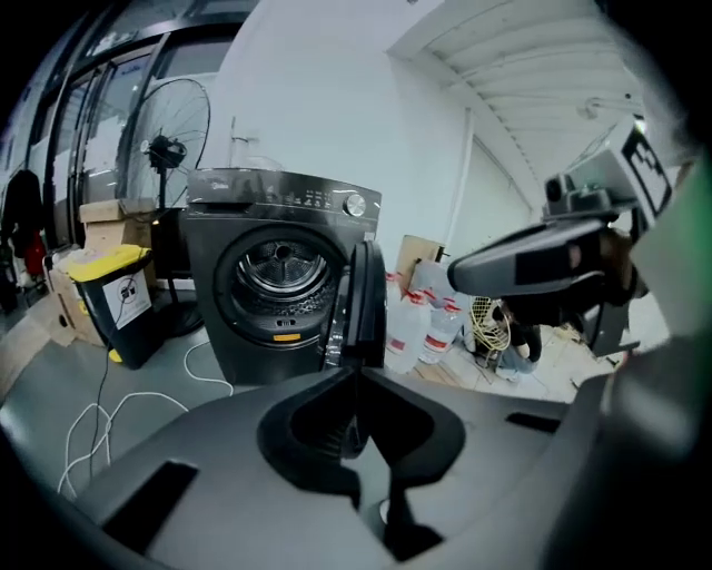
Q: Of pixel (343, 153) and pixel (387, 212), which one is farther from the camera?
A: pixel (387, 212)
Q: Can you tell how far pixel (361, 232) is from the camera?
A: ~54.5 centimetres
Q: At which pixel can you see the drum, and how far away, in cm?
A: (276, 267), 95.5 centimetres
